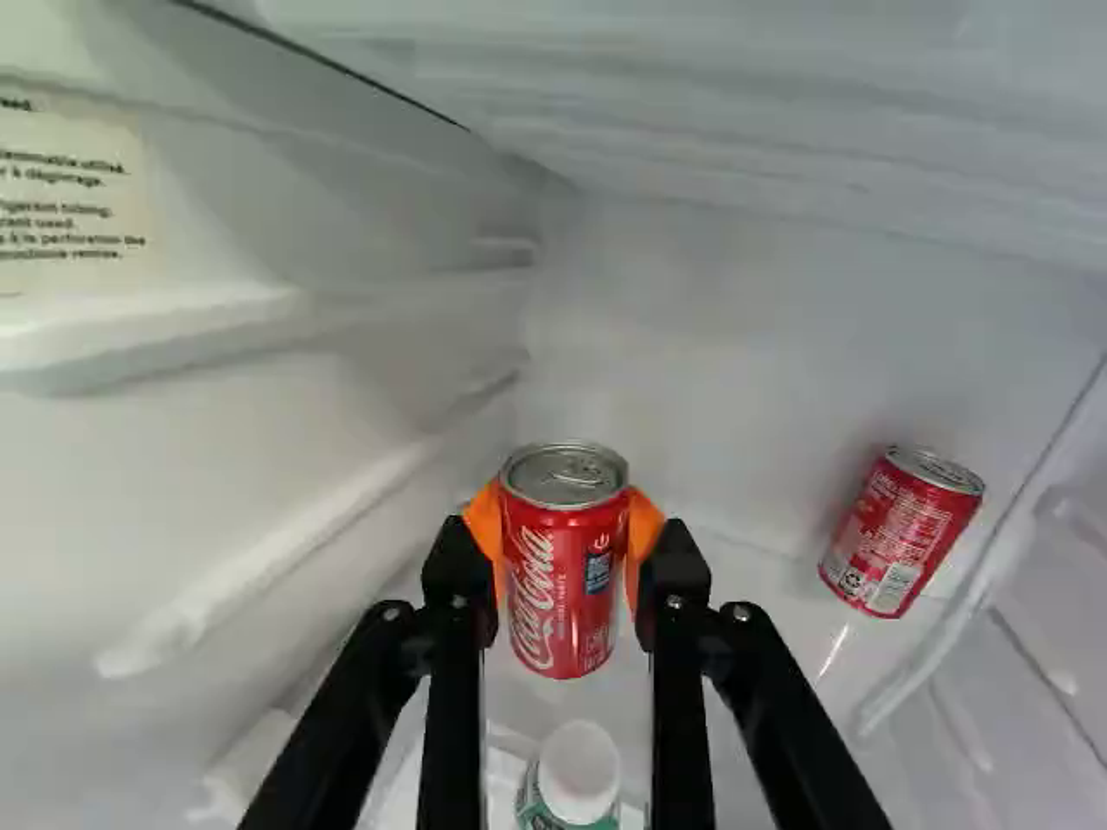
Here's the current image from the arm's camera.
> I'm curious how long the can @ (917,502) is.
About 11.0 centimetres, I think.
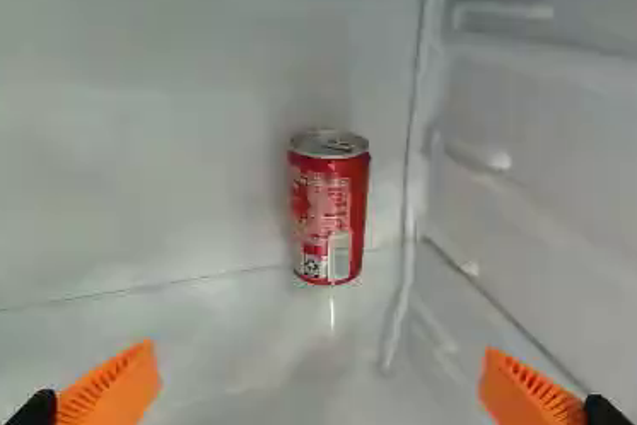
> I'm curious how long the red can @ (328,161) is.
About 11.0 centimetres, I think.
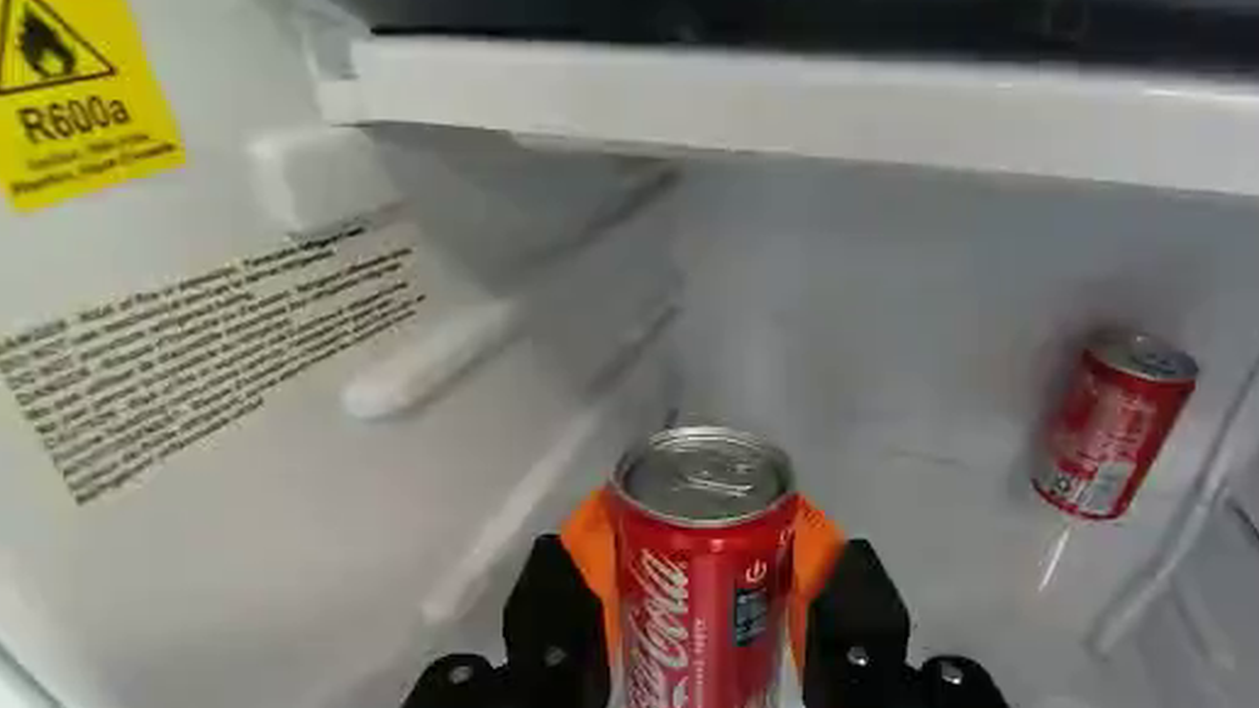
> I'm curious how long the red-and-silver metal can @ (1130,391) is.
About 11.2 centimetres, I think.
